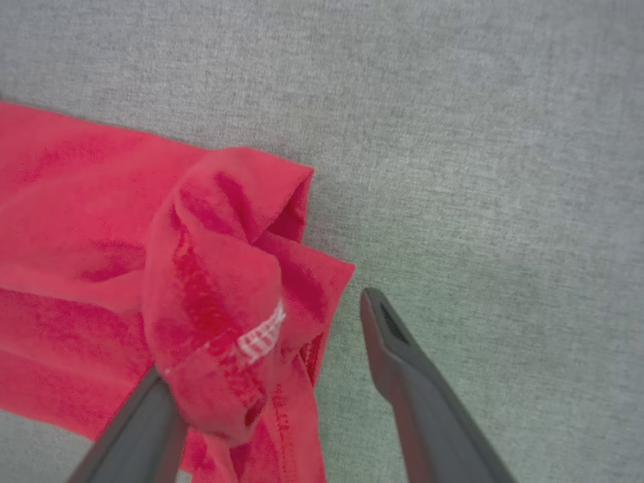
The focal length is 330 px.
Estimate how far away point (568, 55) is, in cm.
12.1
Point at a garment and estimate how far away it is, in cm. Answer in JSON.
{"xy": [81, 252], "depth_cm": 13.1}
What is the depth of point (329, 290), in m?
0.114
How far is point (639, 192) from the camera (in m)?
0.118
